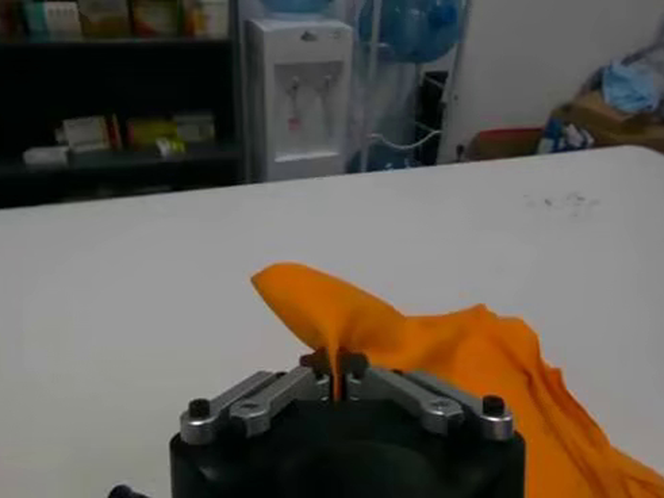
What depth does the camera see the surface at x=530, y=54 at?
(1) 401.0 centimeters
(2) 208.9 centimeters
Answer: (2)
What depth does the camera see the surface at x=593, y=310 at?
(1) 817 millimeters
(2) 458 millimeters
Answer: (2)
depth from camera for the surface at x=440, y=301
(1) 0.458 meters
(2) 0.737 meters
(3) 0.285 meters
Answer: (1)
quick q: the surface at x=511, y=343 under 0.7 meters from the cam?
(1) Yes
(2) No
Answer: (1)
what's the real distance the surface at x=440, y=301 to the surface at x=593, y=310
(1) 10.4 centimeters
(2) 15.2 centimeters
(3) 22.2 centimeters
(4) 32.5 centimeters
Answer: (2)
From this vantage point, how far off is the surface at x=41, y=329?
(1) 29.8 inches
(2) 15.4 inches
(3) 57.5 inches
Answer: (2)
